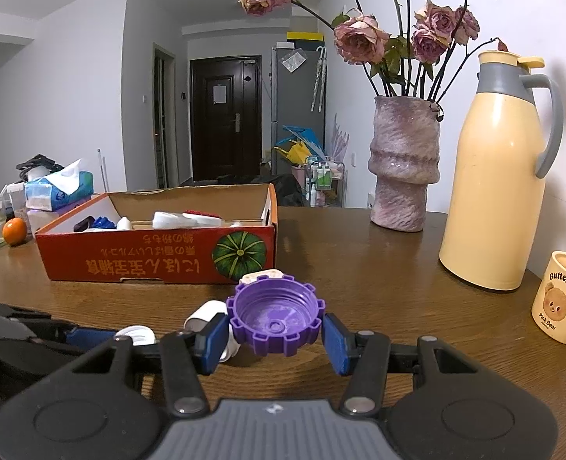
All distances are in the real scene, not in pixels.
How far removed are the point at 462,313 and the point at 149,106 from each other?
11.826ft

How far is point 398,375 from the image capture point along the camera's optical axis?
190mm

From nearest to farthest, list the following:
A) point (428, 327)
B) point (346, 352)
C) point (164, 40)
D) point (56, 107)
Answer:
point (346, 352), point (428, 327), point (56, 107), point (164, 40)

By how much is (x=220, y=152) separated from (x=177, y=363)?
4864mm

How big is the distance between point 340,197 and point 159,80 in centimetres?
297.2

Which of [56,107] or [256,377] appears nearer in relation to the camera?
[256,377]

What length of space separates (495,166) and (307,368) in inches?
12.01

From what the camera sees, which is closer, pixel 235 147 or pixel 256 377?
pixel 256 377

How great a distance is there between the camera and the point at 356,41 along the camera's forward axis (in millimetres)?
305

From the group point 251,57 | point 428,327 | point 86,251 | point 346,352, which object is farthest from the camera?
point 251,57

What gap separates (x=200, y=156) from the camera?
15.222ft

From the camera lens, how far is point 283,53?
102.80 inches

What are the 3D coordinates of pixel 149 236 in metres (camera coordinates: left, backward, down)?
(0.145, -0.293, 0.005)

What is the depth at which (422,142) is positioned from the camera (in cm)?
43.1

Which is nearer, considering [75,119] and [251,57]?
[75,119]

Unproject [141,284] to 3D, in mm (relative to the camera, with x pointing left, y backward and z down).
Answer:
(169, -315, 64)

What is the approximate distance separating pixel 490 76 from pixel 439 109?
15.2 cm

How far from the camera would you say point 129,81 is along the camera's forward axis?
2385 mm

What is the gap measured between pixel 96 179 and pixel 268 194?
108.88 inches

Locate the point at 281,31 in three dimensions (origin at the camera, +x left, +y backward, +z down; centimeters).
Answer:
(0.8, -384.7, -318.3)

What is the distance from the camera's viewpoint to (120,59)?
2.117 m

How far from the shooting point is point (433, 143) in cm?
43.5

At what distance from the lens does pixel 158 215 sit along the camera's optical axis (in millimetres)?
249
